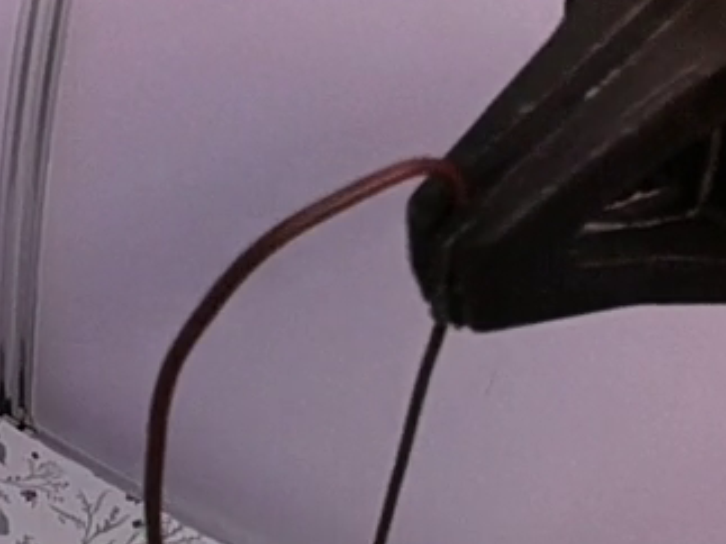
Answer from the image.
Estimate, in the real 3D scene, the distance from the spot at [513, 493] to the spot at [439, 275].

The distance is about 47.8 centimetres.

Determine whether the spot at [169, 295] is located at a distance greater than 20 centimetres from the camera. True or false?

True.

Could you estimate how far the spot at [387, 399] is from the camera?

54.8 centimetres.

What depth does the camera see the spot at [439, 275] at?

Depth: 8.8 centimetres.

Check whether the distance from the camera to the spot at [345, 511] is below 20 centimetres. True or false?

False.

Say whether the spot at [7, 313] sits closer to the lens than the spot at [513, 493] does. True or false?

False.

